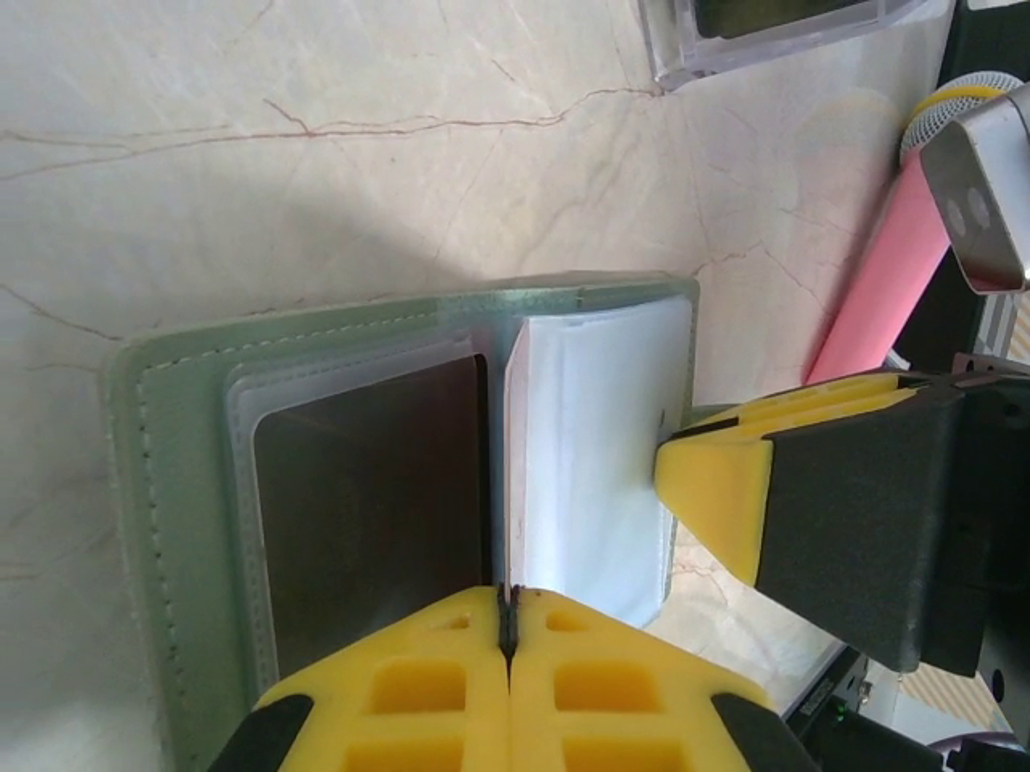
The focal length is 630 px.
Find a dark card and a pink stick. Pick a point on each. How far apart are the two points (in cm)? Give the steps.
Dark card: pixel (370, 515), depth ≈ 9.9 cm
Pink stick: pixel (885, 274), depth ≈ 27.2 cm
Difference across the image ≈ 19.9 cm
Depth difference = 27.2 − 9.9 = 17.3 cm
Total distance = √(difference across the image² + depth difference²) = √(19.9² + 17.3²) = 26.4 cm
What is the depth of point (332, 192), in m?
0.100
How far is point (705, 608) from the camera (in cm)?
24.1
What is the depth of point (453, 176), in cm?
11.7
